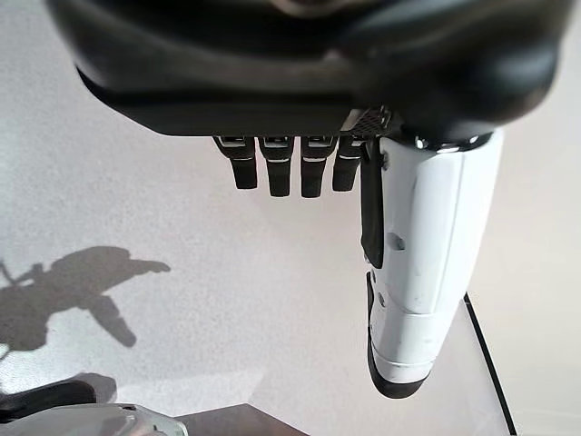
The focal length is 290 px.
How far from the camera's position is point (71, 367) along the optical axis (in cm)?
43.0

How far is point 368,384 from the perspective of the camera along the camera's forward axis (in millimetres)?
838

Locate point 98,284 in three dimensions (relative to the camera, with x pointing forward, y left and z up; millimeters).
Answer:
(492, 335, -117)

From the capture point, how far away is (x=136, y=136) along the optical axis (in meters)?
0.64

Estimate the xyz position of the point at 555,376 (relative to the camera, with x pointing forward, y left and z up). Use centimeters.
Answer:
(116.1, -100.6, -63.9)

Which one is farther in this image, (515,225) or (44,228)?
(515,225)

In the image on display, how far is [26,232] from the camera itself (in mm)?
451

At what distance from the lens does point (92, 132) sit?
0.58 meters

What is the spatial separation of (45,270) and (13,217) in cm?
9.3

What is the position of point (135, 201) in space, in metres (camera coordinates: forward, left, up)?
(0.587, 0.325, 0.026)

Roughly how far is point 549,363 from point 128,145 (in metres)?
1.64

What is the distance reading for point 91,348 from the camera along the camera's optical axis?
0.45 metres

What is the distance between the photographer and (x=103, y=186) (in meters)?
0.55

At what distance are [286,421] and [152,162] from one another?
626 millimetres

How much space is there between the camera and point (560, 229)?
4.008 ft

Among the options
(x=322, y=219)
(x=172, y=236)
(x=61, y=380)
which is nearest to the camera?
(x=61, y=380)

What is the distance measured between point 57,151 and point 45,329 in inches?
11.83

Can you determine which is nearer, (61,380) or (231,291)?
(61,380)

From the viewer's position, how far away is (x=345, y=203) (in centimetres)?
114.0

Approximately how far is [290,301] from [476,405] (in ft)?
3.34

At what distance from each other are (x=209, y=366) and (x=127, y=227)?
30.6cm

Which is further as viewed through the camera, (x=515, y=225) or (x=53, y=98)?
(x=515, y=225)

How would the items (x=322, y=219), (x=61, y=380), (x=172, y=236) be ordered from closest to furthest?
(x=61, y=380) → (x=172, y=236) → (x=322, y=219)
